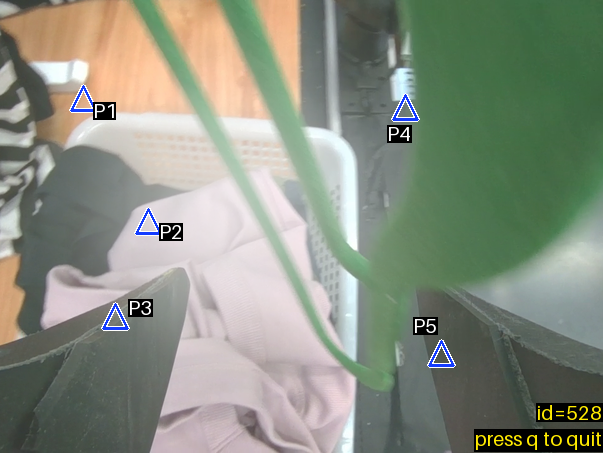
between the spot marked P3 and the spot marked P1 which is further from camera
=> the spot marked P1
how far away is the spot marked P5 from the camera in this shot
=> 4.8 inches
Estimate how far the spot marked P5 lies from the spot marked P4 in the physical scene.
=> 17.8 inches
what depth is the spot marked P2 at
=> 13.5 inches
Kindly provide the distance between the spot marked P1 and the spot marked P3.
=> 19.5 inches
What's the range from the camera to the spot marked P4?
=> 20.6 inches
